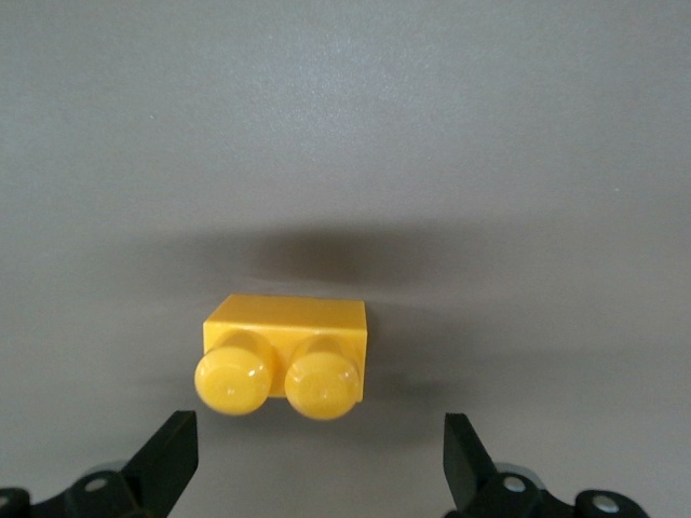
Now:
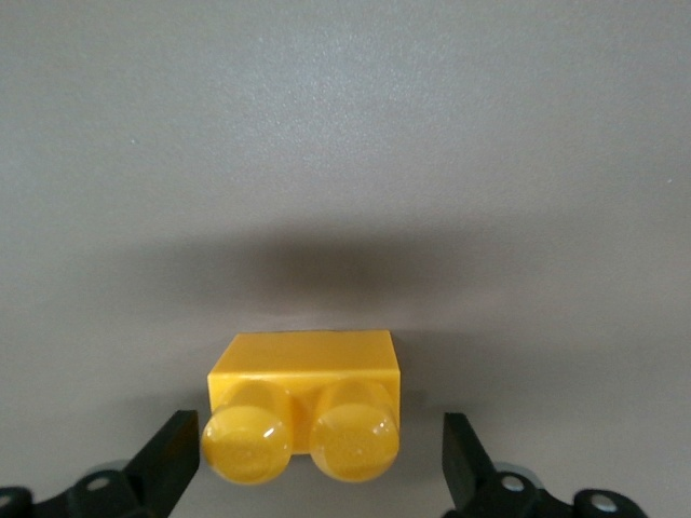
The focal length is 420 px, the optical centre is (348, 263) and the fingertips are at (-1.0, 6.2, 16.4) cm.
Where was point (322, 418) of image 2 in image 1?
[297, 363]
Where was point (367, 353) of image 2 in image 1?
[341, 316]
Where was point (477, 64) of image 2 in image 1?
[457, 73]
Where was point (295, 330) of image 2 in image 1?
[281, 295]
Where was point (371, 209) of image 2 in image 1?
[356, 194]
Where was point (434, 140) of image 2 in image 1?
[415, 137]
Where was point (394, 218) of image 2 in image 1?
[375, 203]
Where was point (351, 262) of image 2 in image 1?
[335, 240]
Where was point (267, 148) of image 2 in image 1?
[269, 132]
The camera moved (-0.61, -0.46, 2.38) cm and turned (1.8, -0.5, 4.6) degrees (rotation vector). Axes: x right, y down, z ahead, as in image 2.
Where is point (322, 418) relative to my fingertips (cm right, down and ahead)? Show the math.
Same point in image 1: (297, 363)
Lens distortion: small
With the camera's turn undone = (297, 363) rotated by (-1.8, 0.5, -4.6) degrees = (309, 381)
Disparity in y = 381 - 418 = -37 px
Pixels from centre = 381 - 263 = 118 px
Depth = (focal length * move down - pixels from centre * move ahead) / disparity = (420 * (-0.46) - 118 * 2.38) / (-37) = (-193.2 - 280.84) / (-37) = -474.04 / (-37) = 12.8 cm
Right of the camera = (x - centre x) * depth / focal length = (322 - 348) * 12.8 / 420 = -0.8 cm
Down from the camera = (y - centre y) * depth / focal length = (418 - 263) * 12.8 / 420 = 4.7 cm
Offset = (right, down, depth) - fingertips = (-0.8, 4.7, 12.8) - (-1.0, 6.2, 16.4) = (0.2, -1.5, -3.6) cm
Between the fingers? maybe
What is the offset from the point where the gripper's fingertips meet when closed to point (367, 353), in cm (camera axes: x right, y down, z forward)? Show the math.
Same point in image 1: (341, 316)
Lens distortion: small
With the camera's turn undone = (341, 316) rotated by (-1.8, 0.5, -4.6) degrees = (349, 330)
Disparity in y = 330 - 353 = -23 px
Pixels from centre = 330 - 263 = 67 px
Depth = (focal length * move down - pixels from centre * move ahead) / disparity = (420 * (-0.46) - 67 * 2.38) / (-23) = (-193.2 - 159.46) / (-23) = -352.66 / (-23) = 15.3 cm
Right of the camera = (x - centre x) * depth / focal length = (367 - 348) * 15.3 / 420 = 0.7 cm
Down from the camera = (y - centre y) * depth / focal length = (353 - 263) * 15.3 / 420 = 3.3 cm
Offset = (right, down, depth) - fingertips = (0.7, 3.3, 15.3) - (-1.0, 6.2, 16.4) = (1.7, -2.9, -1.1) cm
Between the fingers? no
